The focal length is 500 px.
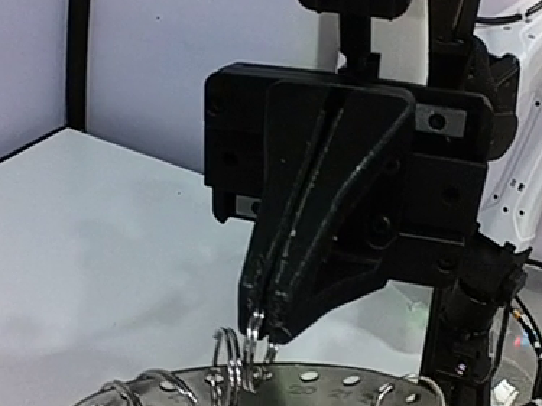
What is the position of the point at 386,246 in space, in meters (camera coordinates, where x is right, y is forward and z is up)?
(0.037, 0.156, -0.014)

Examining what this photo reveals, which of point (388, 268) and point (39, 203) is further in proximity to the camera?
point (39, 203)

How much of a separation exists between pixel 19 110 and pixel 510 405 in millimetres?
863

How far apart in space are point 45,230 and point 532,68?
1.966 ft

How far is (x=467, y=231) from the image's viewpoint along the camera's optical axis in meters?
0.166

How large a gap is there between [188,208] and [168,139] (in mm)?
216

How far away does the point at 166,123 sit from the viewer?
2.861 feet

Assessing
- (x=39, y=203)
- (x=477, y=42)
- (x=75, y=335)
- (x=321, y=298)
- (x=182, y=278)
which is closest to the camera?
(x=321, y=298)

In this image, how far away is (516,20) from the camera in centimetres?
30.5

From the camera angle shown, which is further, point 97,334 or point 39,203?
point 39,203

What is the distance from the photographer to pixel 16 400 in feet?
1.322

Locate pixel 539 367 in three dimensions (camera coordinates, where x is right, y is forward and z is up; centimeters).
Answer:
(31.4, 50.6, -20.0)

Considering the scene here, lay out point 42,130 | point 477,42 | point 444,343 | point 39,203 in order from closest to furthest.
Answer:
point 477,42, point 444,343, point 39,203, point 42,130

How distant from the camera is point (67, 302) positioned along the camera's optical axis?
526mm

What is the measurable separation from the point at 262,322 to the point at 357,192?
0.138 feet

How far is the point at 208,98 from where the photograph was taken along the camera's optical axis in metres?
0.170

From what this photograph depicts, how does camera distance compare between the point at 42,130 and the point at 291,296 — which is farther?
the point at 42,130

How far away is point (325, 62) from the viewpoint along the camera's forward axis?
17.5 centimetres

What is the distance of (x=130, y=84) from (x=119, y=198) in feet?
0.842

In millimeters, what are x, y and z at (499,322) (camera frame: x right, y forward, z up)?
(297, 591, -161)

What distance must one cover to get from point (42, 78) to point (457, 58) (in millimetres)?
781

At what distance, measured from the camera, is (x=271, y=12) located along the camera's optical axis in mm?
711

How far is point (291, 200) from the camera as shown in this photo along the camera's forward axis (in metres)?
0.115
